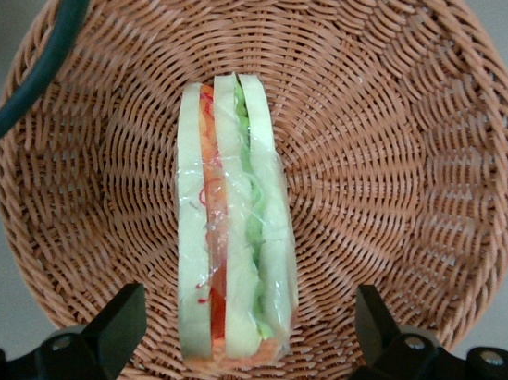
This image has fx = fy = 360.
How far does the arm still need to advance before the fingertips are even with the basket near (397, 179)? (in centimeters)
7.5 centimeters
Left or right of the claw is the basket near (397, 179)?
right
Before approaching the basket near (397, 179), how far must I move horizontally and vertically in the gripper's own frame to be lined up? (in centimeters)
right by 8.8 centimeters; up by 3.7 centimeters
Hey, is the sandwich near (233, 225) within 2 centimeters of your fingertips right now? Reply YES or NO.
NO
